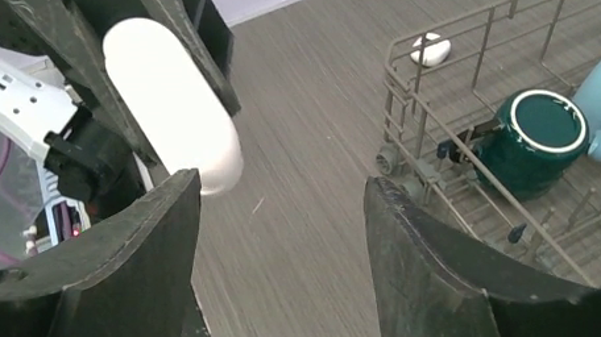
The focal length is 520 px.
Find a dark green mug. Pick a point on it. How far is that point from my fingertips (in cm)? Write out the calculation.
Where the fingertips would meet: at (279, 189), depth: about 14.9 cm
Dark green mug: at (538, 133), depth: about 46.7 cm
Forward = object depth - fingertip depth = 46.7 - 14.9 = 31.8 cm
Right of the fingertips: about 22.9 cm
Down from the fingertips: about -1.2 cm
Total distance = sqrt(forward^2 + right^2 + down^2) = sqrt(31.8^2 + 22.9^2 + (-1.2)^2) = 39.2 cm
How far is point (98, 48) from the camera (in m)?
0.189
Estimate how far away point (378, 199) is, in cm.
12.6
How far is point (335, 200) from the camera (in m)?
0.577
